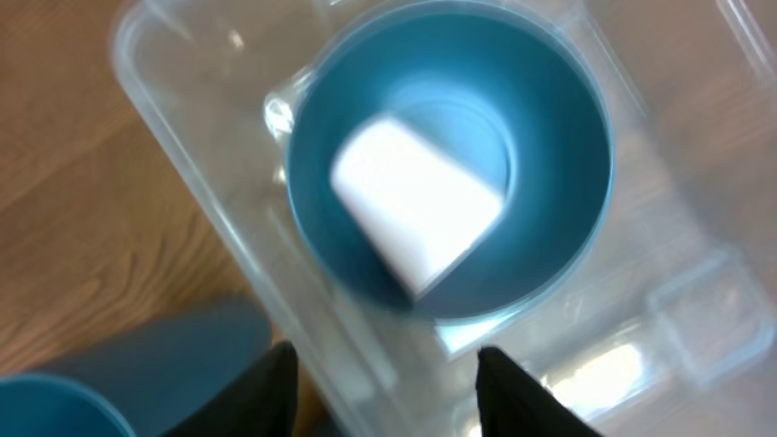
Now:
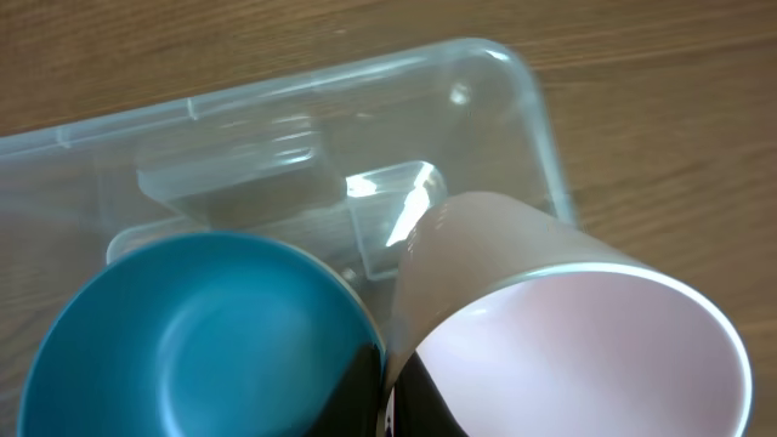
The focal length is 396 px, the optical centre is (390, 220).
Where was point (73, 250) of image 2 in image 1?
[230, 137]
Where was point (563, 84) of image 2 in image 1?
out of view
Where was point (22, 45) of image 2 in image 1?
out of view
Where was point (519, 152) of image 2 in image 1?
out of view
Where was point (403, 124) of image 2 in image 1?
out of view
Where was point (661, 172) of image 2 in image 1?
out of view
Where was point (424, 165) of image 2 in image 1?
out of view
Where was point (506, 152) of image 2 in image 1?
out of view
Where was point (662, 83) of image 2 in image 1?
out of view
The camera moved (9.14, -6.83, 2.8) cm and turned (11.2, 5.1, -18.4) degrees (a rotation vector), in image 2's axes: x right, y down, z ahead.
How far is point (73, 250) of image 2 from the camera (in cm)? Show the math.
Match in image 1: (230, 137)
Lens distortion: small
Corrected for the turn = (230, 137) rotated by (-11.2, -5.1, 18.4) degrees = (217, 161)
Parallax in x = 217 - 73 = 144 px
Pixels from centre = 217 - 390 = -173 px
Depth = (focal length * move right - pixels from centre * move ahead) / parallax = (396 * 9.14 - (-173) * 2.8) / 144 = (3619.44 - (-484.4)) / 144 = 4103.84 / 144 = 28.5 cm
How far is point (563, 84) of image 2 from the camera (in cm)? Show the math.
Match in image 1: out of view, so can't triangulate
Depth ≈ 31.1 cm
